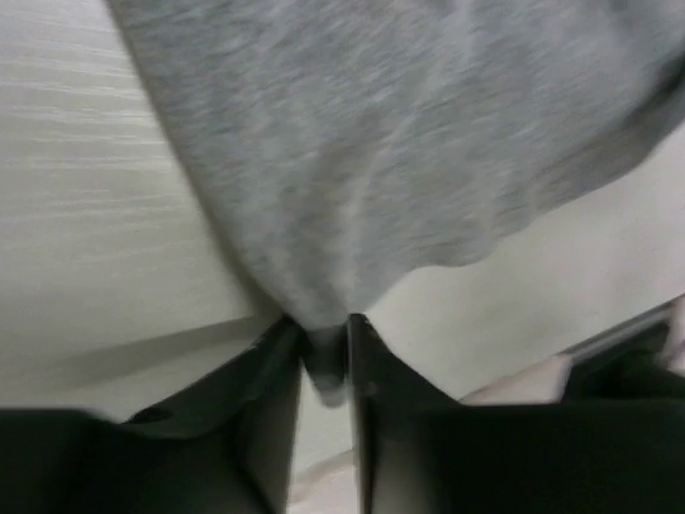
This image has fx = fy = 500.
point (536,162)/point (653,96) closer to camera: Point (536,162).
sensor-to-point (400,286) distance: 18.4 cm.
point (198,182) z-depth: 12.0 cm.
